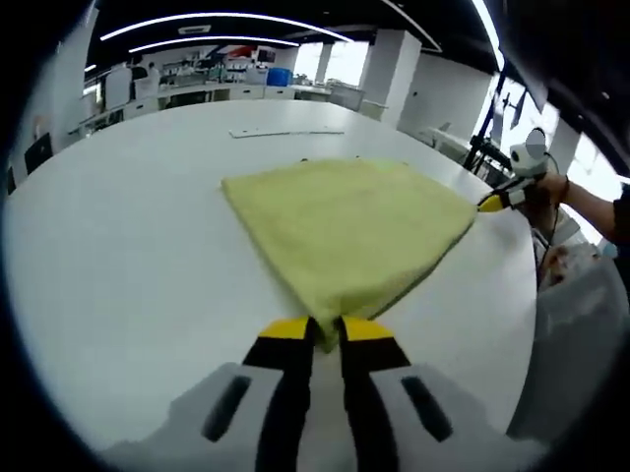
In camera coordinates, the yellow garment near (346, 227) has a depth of 19.9 centimeters.
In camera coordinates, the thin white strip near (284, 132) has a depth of 42.2 centimeters.
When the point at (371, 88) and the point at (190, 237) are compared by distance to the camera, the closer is the point at (190, 237).
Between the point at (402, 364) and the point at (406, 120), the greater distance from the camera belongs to the point at (406, 120).
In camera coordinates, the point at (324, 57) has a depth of 469.9 centimeters.
